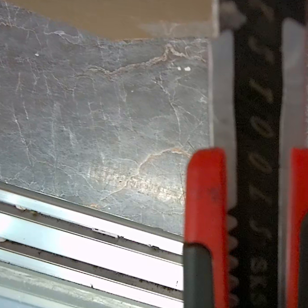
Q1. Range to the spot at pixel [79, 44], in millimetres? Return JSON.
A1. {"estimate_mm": 250}

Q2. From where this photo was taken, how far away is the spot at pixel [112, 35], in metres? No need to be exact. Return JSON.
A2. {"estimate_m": 0.23}

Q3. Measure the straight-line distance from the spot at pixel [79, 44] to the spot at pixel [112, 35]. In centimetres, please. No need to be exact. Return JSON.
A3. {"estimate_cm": 3}

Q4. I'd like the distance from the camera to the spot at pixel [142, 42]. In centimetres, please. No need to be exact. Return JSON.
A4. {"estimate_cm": 23}

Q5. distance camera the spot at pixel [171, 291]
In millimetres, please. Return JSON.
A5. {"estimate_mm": 257}

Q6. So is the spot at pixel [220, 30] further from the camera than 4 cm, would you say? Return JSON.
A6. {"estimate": true}

